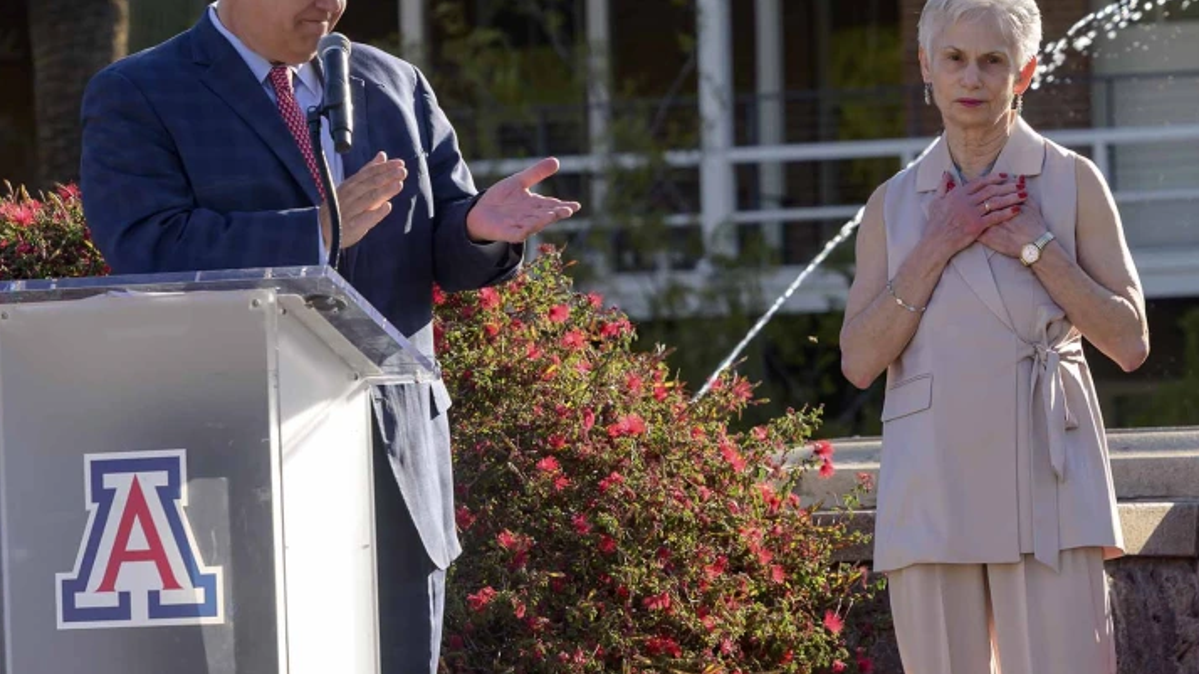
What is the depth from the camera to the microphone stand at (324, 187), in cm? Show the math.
Opposite edges: (309, 113), (335, 269)
Physical span across the line of sight ~ 23.7 cm
Apparent span = sqrt((335 - 309)**2 + (269 - 113)**2) = 158 px
Focal length ~ 4770 px
Distance = focal length * physical span / apparent span = 4770 * 23.7 / 158 = 715.5 cm
